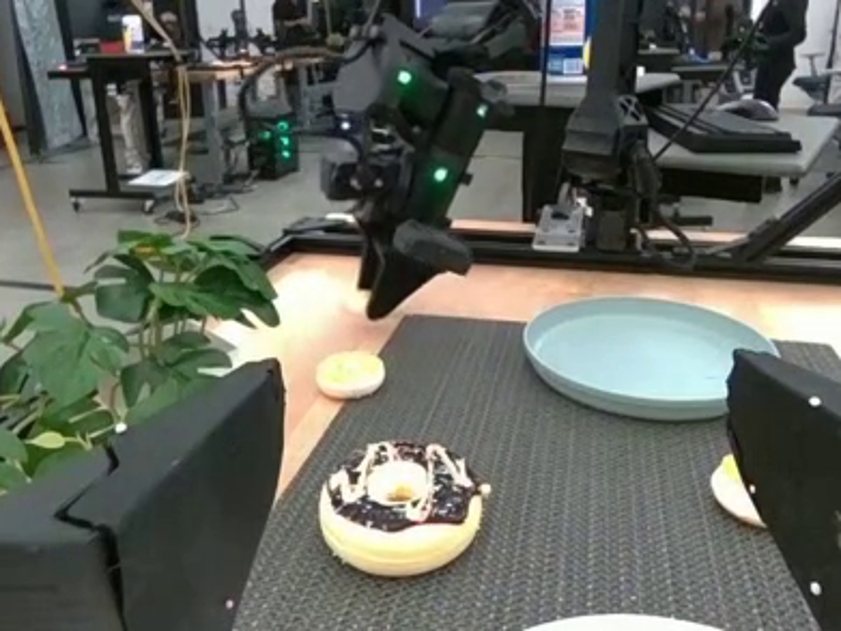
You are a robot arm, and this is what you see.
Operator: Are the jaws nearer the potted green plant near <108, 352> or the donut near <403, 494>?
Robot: the donut
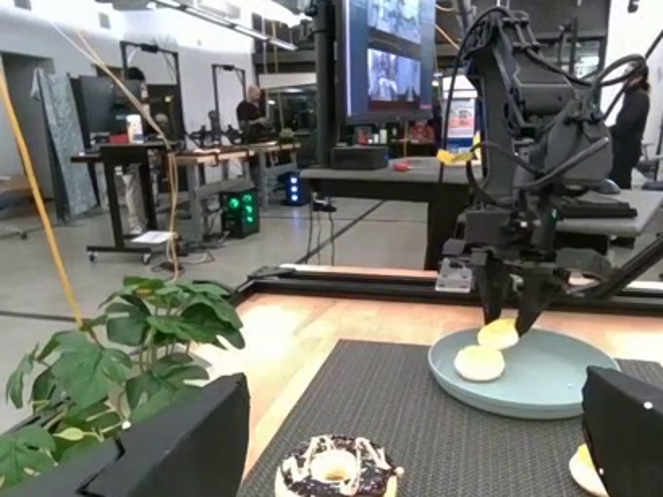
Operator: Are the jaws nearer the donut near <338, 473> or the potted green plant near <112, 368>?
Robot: the donut
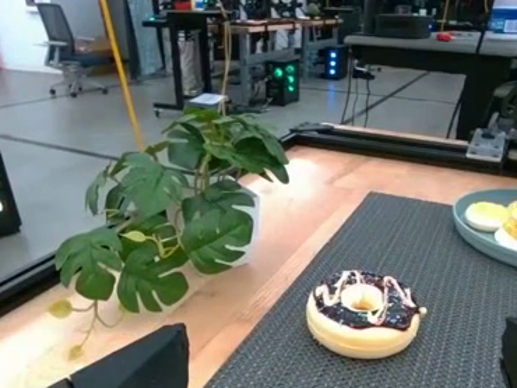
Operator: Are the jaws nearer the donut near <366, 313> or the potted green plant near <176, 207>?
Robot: the donut
